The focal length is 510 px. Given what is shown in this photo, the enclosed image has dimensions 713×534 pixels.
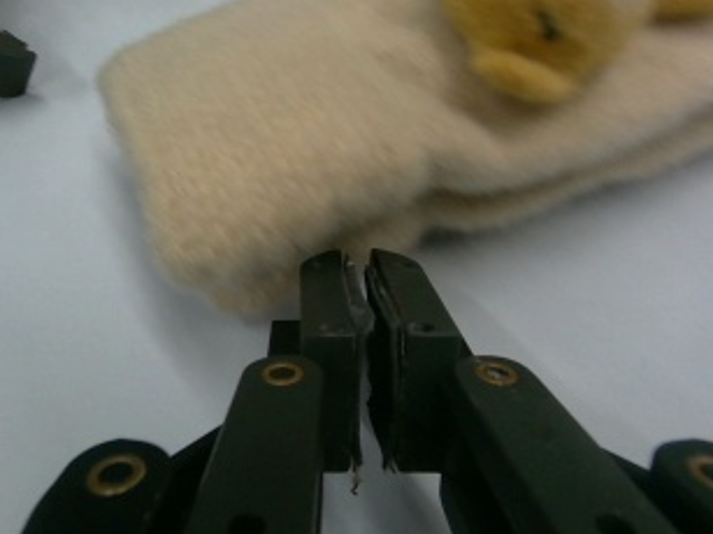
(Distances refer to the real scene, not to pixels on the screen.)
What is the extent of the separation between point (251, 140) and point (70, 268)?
0.226 ft

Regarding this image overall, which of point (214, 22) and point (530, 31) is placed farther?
point (214, 22)

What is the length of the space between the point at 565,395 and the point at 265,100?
0.281 feet

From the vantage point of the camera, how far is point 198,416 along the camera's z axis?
0.108 m

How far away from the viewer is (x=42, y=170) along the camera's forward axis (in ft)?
0.473

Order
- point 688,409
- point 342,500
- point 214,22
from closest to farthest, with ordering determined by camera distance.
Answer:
point 342,500, point 688,409, point 214,22

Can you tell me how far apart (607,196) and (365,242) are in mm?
56

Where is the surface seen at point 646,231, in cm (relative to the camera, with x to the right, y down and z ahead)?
(6.9, -0.9, 12.7)

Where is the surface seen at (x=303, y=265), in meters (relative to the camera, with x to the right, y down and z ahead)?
(-0.010, 0.000, 0.093)

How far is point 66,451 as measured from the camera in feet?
0.343

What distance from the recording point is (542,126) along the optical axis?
0.103m

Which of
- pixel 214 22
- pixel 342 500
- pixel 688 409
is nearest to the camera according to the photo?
pixel 342 500

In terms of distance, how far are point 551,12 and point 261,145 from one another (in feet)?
0.205

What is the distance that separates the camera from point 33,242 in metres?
0.131

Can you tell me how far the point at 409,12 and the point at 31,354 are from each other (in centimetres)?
12.5

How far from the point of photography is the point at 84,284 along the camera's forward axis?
12.5 cm

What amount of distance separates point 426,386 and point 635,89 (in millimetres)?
79

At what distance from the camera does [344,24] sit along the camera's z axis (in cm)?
12.4

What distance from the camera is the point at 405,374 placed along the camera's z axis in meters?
0.075

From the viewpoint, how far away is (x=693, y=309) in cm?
11.6

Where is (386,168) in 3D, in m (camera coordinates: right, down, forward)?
(0.005, -0.018, 0.094)

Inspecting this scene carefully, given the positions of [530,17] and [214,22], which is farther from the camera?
[214,22]

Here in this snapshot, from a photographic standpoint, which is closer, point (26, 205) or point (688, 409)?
point (688, 409)
